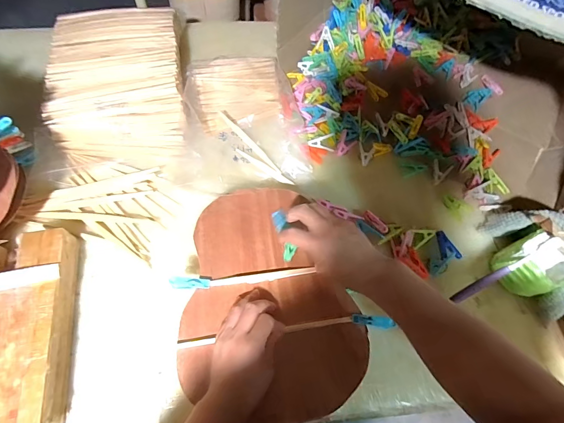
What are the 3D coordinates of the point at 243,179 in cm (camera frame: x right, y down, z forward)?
(-7.3, -6.0, 61.3)

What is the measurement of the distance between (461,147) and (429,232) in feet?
0.669

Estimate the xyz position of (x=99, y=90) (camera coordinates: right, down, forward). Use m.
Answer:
(-0.345, -0.229, 0.604)

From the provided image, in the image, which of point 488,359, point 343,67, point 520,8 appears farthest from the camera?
point 343,67

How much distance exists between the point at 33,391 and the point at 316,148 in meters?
0.581

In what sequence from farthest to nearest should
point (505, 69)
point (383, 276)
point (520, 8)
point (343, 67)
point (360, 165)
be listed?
1. point (505, 69)
2. point (343, 67)
3. point (360, 165)
4. point (520, 8)
5. point (383, 276)

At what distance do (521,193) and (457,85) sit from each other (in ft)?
0.961

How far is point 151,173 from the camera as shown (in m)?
0.595

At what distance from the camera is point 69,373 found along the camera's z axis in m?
0.452

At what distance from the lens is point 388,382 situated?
0.492m

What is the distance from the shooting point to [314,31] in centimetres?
77.0

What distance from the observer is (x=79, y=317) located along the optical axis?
48.9cm

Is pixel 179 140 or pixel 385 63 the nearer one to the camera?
pixel 179 140

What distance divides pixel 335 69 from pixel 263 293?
1.731 feet

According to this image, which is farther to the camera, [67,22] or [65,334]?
[67,22]

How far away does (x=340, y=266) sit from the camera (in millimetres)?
404

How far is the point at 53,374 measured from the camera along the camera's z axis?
1.361 feet

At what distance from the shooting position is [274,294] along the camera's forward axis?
1.543ft

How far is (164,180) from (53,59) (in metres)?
0.321

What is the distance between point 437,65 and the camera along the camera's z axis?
2.659ft

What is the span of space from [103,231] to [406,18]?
0.828m

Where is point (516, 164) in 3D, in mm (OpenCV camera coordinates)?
(471, -94, 702)

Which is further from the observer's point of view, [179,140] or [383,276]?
[179,140]
